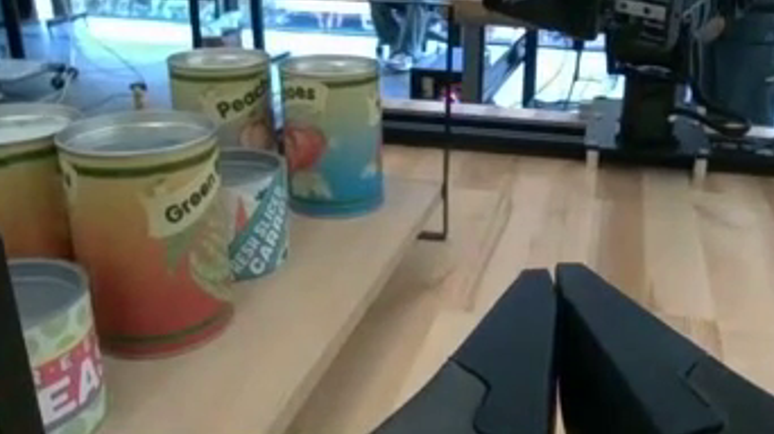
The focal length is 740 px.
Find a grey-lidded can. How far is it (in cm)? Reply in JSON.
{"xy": [252, 170], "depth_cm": 42.8}
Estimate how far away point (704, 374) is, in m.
0.070
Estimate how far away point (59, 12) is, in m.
4.439
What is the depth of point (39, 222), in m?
0.344
